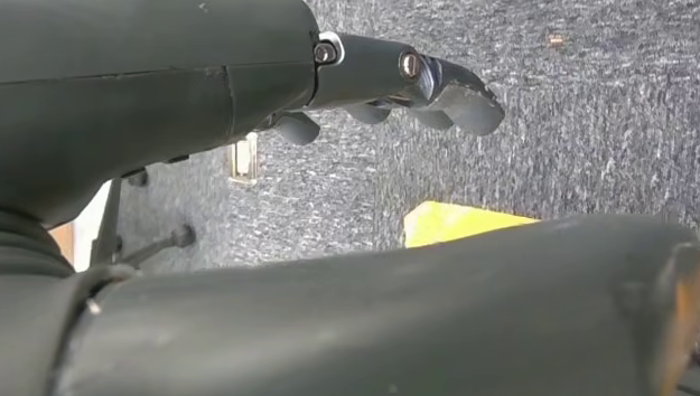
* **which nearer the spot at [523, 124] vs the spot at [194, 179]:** the spot at [523, 124]
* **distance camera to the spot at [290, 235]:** 864 mm
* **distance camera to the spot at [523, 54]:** 546 mm
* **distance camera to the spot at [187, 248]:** 1140 mm
